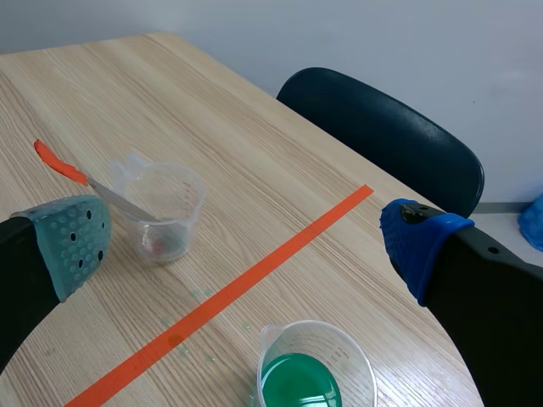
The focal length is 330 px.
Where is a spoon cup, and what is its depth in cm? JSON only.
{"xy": [165, 208], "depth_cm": 44.5}
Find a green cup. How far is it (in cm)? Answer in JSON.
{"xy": [316, 376], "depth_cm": 30.6}
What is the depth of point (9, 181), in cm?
42.7
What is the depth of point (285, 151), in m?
0.580
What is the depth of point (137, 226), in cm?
32.8
